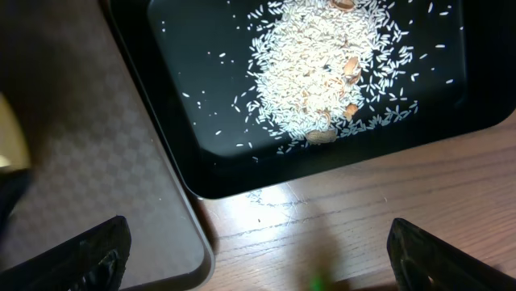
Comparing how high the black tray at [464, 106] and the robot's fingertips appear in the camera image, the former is higher.
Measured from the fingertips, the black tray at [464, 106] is 24.6 centimetres away.
